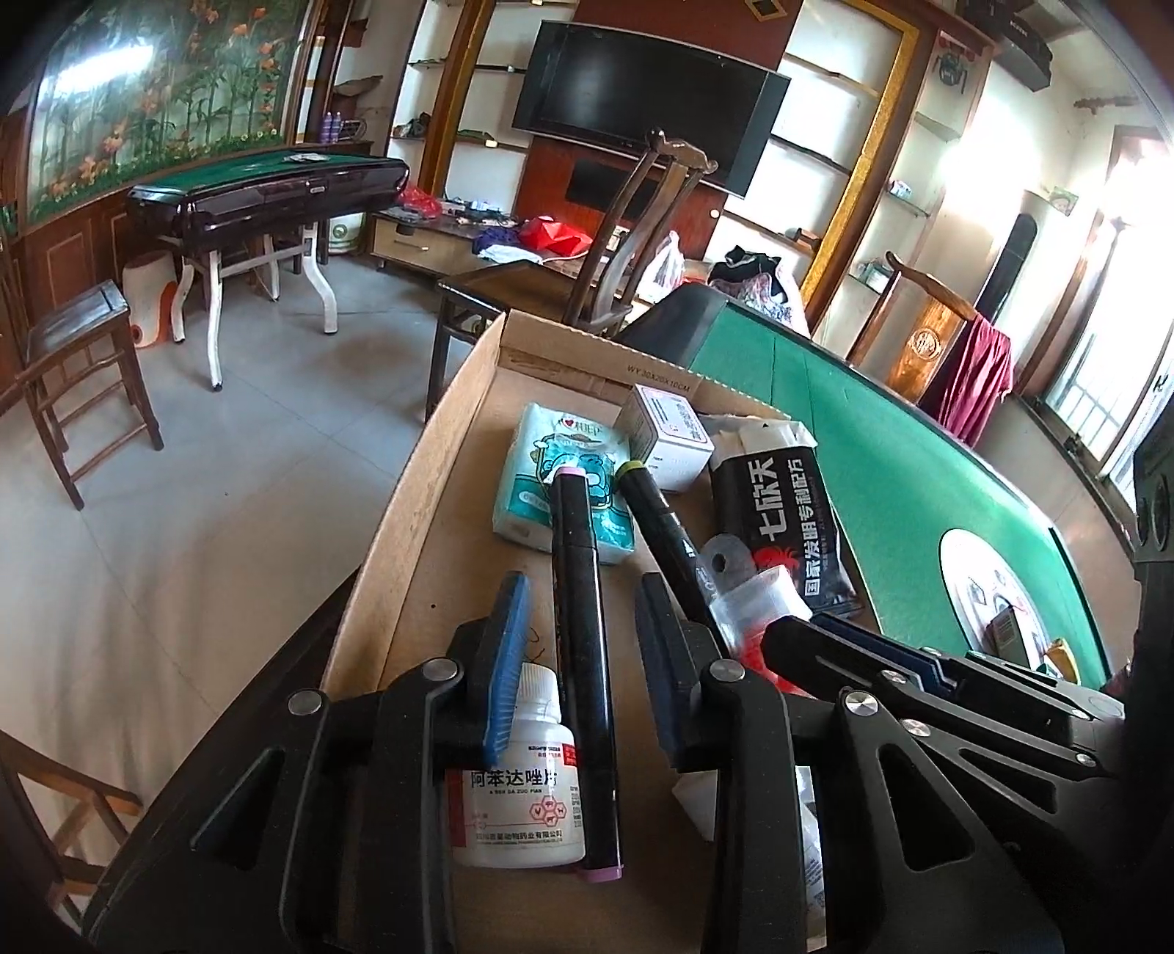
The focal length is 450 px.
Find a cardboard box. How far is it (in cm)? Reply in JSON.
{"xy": [666, 435], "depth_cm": 21.0}
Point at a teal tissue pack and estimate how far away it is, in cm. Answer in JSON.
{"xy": [548, 439], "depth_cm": 20.0}
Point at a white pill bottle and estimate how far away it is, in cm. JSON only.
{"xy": [519, 813], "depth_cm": 8.2}
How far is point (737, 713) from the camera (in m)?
0.066
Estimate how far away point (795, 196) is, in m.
1.680
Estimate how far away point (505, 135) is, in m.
1.960
